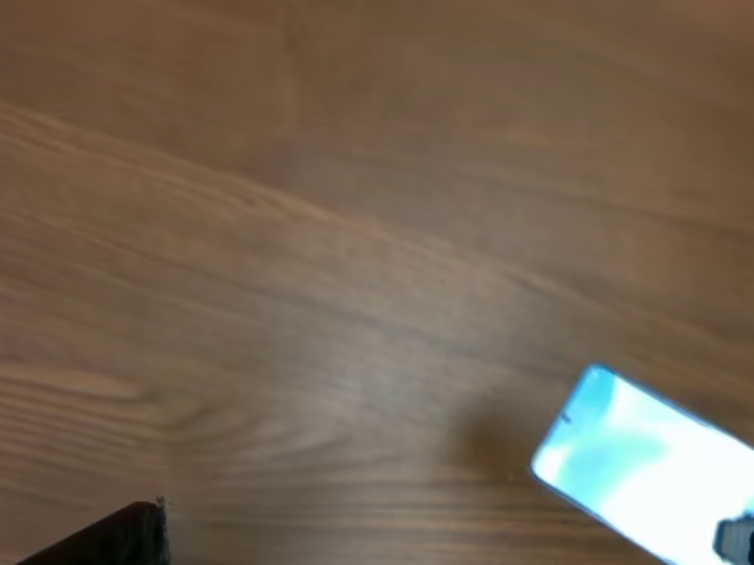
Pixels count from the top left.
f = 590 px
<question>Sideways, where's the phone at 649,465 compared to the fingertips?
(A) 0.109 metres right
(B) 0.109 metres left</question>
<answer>(A)</answer>
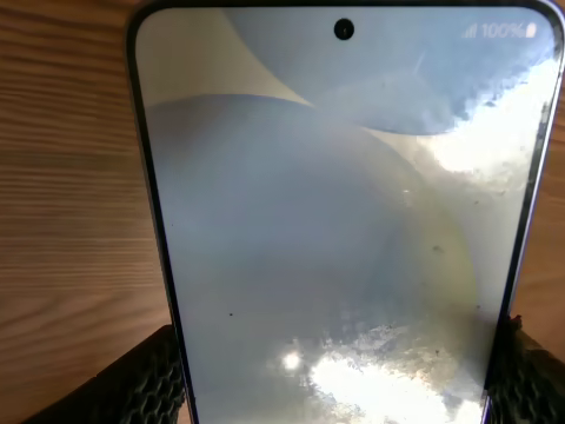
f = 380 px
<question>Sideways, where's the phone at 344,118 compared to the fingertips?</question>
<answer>0.005 metres right</answer>
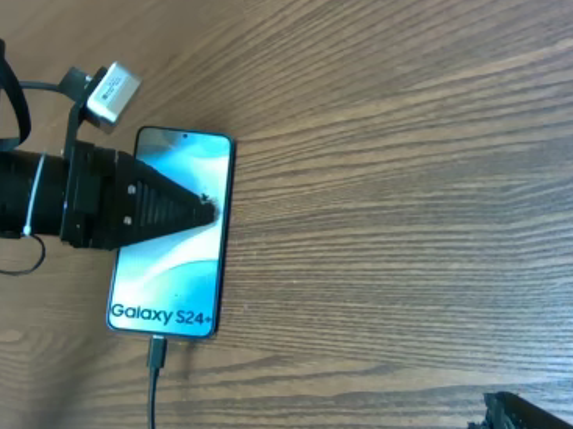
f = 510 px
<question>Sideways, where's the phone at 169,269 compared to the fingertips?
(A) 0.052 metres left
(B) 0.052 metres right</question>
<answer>(A)</answer>
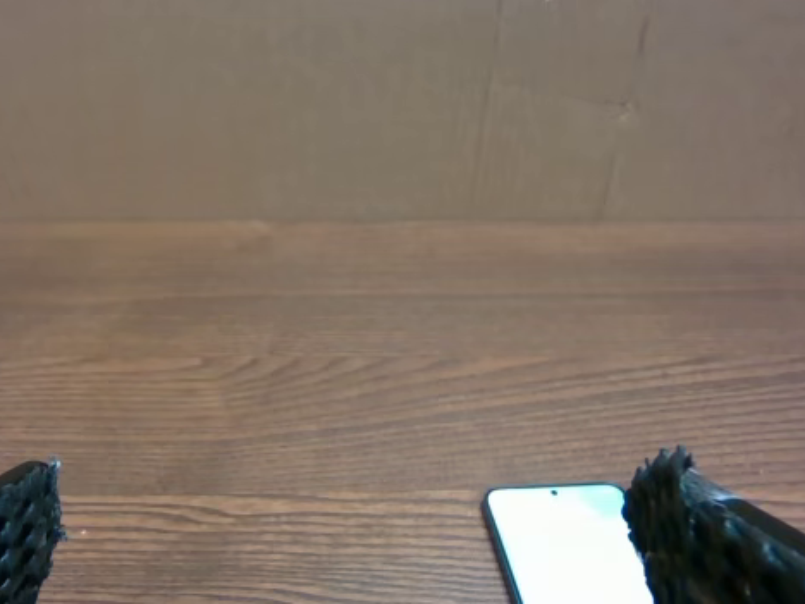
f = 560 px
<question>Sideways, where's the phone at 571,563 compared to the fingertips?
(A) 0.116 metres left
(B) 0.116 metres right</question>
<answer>(B)</answer>
